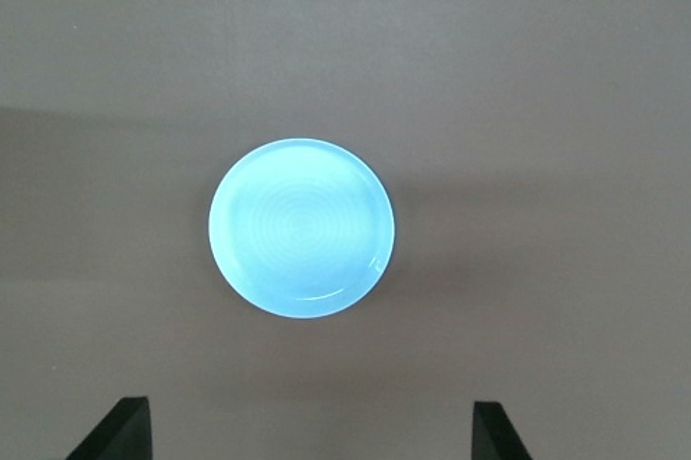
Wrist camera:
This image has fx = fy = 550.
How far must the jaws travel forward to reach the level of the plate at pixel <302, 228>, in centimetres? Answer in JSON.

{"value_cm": 40.4}

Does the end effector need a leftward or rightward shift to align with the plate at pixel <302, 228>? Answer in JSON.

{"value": "left"}

